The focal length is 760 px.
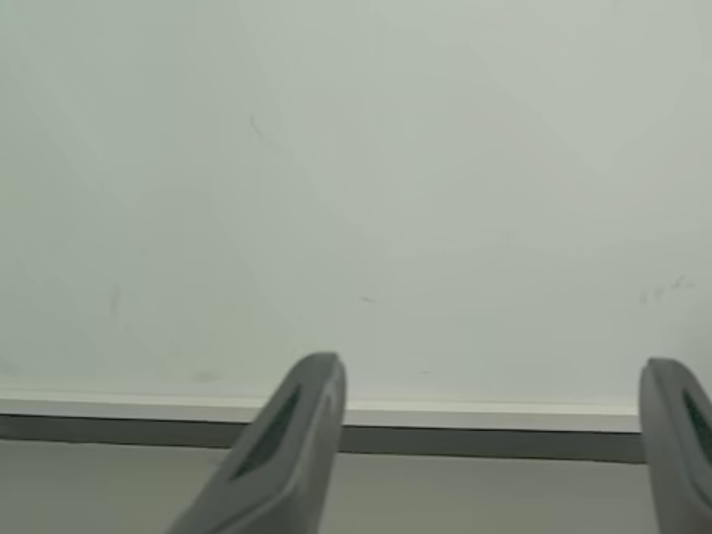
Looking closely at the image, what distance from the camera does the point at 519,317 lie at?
72.5 cm

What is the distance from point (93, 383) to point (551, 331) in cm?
53.5

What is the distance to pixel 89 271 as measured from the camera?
2.792 feet

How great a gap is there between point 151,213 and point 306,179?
0.559 feet

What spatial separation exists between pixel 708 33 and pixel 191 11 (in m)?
0.427

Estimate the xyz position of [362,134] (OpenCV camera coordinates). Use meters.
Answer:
(0.007, -0.117, 0.689)

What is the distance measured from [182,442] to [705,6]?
28.41 inches

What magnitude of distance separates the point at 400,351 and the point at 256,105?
0.274 metres

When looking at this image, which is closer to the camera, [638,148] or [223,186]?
[638,148]

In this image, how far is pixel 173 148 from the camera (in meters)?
0.755

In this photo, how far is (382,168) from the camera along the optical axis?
699 mm

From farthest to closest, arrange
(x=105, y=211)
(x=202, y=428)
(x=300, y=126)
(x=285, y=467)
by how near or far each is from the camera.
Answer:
(x=202, y=428) > (x=105, y=211) > (x=300, y=126) > (x=285, y=467)

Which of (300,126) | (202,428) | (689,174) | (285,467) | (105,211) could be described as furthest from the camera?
(202,428)

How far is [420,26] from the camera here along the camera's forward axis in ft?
2.077

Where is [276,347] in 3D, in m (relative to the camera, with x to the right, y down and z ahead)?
(-0.083, 0.086, 0.826)

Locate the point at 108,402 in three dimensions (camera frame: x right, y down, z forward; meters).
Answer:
(-0.282, 0.158, 0.927)

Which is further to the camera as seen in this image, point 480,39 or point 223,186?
point 223,186

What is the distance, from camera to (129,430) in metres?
0.934

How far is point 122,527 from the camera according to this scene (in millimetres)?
822

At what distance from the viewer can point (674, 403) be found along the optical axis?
0.089 meters

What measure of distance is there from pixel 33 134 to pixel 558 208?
0.505 metres

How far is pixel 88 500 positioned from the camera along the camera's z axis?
34.43 inches
